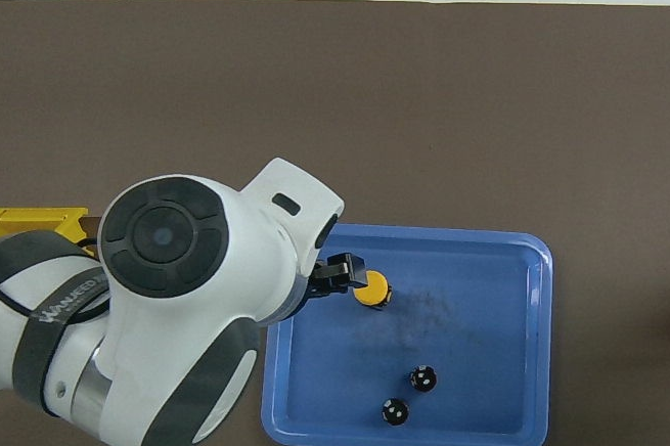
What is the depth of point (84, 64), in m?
0.886
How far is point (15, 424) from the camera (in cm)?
84.1
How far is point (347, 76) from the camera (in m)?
0.888
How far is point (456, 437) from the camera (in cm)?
82.8
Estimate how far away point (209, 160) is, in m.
0.881
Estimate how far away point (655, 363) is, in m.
0.848
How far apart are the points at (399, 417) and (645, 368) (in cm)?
30.6
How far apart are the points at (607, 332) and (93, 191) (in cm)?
65.9
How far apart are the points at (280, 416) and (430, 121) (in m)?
0.407
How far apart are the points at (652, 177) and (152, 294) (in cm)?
67.8
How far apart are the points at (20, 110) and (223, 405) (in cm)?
64.7
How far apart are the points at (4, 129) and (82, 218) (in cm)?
18.1
